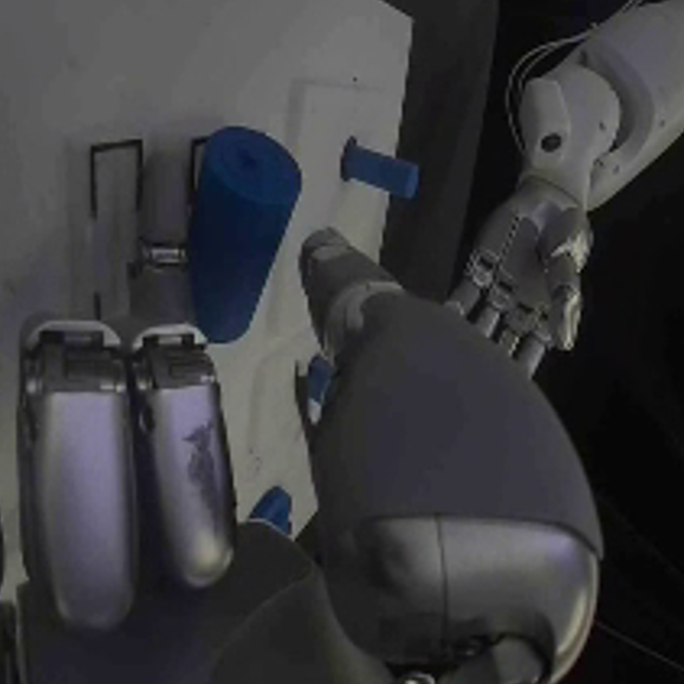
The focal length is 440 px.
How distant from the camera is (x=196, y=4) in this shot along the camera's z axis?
128mm

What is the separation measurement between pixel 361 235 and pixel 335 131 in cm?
8.4

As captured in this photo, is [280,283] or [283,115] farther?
[280,283]

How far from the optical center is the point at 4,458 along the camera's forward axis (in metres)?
0.11

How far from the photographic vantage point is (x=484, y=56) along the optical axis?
1.782 feet

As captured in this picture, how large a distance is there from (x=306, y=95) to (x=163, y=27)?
3.41 inches

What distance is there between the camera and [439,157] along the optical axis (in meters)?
0.45

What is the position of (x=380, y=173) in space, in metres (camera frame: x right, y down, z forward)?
(0.023, -0.074, 0.238)

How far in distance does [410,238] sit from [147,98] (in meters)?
0.34

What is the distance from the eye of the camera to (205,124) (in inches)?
5.95

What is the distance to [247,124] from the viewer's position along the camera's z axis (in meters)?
0.17

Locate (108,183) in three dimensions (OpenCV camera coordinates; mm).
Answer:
(-73, -40, 120)

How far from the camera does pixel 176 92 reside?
0.439 feet

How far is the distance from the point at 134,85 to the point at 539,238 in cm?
33.3

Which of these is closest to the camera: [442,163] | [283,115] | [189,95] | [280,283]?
[189,95]

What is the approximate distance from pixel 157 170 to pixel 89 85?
3.6 cm

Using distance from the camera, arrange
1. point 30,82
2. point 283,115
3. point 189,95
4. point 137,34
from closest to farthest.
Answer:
1. point 30,82
2. point 137,34
3. point 189,95
4. point 283,115

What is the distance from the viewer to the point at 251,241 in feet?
0.42

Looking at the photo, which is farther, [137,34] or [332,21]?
[332,21]

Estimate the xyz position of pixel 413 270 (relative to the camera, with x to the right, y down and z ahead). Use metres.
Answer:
(0.079, -0.061, 0.480)

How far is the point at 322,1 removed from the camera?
7.55 inches

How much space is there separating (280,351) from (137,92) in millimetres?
154

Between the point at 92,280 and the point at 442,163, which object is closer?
the point at 92,280
